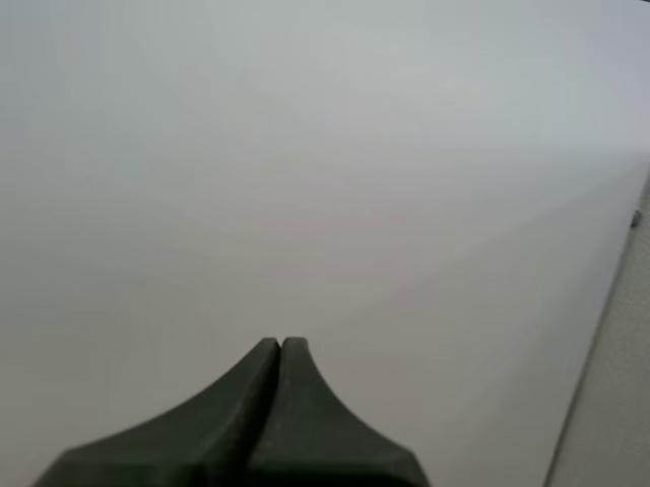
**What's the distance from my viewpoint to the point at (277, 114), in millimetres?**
396

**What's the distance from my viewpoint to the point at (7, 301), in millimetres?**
404

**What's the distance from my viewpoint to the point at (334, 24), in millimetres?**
384

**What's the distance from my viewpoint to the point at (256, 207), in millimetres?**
412

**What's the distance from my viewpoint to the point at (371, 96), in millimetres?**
403

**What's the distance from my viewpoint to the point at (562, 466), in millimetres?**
512

